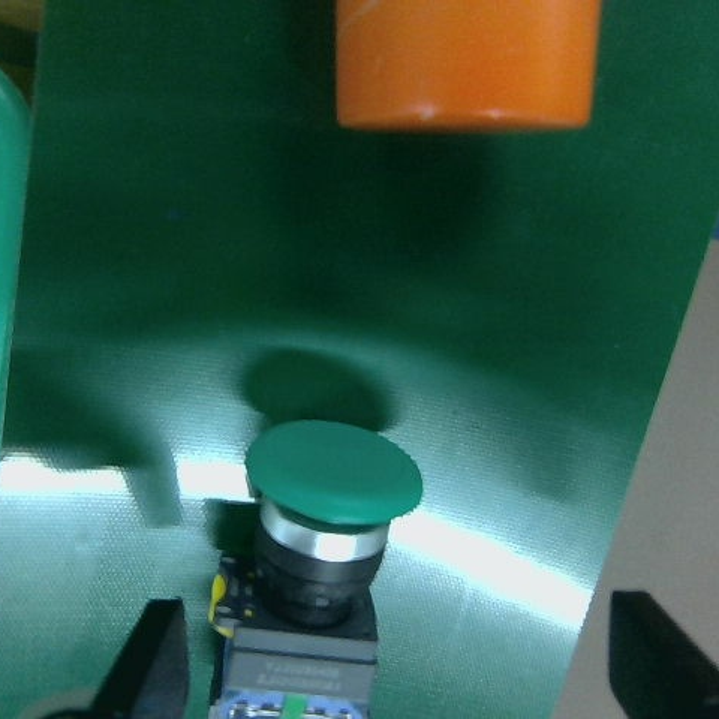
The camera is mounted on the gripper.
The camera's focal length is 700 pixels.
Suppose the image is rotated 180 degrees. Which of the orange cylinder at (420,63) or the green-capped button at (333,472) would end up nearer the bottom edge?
the orange cylinder
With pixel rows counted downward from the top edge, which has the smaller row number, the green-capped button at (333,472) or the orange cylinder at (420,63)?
the orange cylinder
